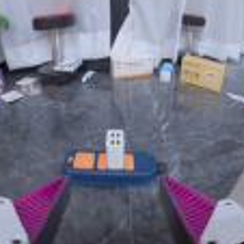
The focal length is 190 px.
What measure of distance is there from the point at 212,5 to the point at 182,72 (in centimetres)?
56.0

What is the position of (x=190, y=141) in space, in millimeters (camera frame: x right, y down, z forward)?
(166, 49, 434)

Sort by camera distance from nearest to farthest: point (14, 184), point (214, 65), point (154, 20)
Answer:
point (14, 184)
point (214, 65)
point (154, 20)

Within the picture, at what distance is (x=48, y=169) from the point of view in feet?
1.16

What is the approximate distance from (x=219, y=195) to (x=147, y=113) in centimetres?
30.5

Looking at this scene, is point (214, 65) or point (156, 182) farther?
point (214, 65)

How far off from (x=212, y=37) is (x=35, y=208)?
1187 mm

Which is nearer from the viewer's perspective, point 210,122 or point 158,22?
point 210,122

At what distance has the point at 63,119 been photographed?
502 mm

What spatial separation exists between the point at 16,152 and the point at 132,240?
31.4cm

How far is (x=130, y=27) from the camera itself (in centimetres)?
69.7

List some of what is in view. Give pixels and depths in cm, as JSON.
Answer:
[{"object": "grey marbled floor", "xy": [199, 115], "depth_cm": 52.9}, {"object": "cardboard box", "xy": [204, 74], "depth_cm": 66.1}, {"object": "low dark stand", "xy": [53, 22], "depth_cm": 54.7}, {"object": "white charger", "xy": [117, 143], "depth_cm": 30.4}, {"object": "dark blue power strip", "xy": [113, 175], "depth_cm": 31.6}]

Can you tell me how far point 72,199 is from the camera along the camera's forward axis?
300 millimetres

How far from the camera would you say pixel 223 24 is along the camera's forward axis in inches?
34.73

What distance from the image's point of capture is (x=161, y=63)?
89.0 cm

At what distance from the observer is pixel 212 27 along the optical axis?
3.024 feet

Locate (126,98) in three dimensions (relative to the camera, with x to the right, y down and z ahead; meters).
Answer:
(0.014, -0.076, 0.608)

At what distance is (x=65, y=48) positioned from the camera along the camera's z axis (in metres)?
0.72
